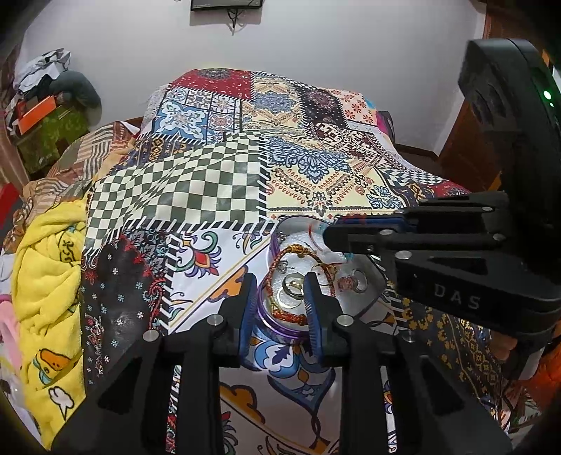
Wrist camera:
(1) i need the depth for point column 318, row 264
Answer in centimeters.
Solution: 16.8
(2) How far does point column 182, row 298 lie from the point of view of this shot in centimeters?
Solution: 14.9
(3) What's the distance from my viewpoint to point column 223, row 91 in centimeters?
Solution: 50.0
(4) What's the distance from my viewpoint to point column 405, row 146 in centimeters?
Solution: 171.5
